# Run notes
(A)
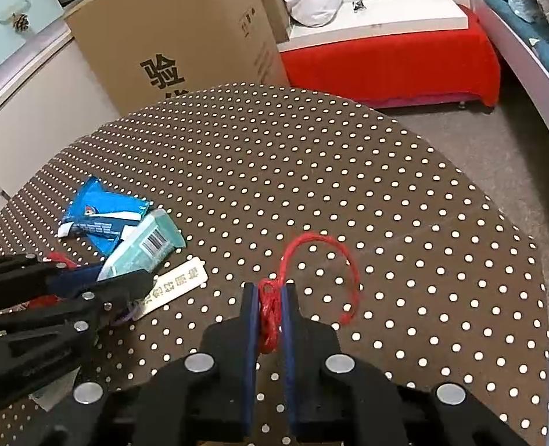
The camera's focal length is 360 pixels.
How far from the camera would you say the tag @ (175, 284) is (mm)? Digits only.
216
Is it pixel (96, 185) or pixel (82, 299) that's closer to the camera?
pixel (82, 299)
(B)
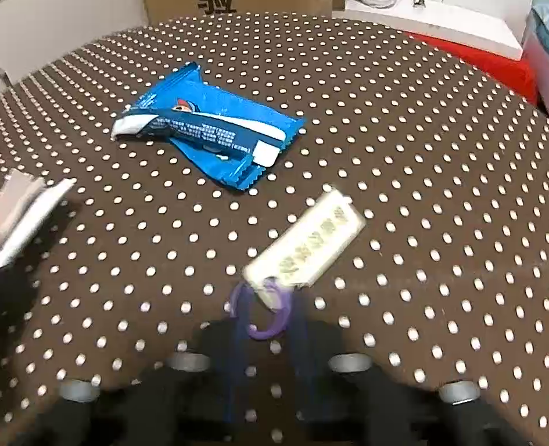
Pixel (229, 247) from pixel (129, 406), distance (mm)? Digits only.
92
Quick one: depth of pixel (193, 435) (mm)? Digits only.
64
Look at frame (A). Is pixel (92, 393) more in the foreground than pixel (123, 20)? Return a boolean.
True
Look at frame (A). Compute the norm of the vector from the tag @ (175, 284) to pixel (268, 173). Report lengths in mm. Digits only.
100
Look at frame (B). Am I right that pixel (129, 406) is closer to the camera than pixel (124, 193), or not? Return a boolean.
True
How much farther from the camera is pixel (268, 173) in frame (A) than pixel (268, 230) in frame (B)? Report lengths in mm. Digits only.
101
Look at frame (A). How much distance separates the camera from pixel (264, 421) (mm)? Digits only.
150
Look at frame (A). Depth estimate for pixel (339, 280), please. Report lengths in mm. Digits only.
186
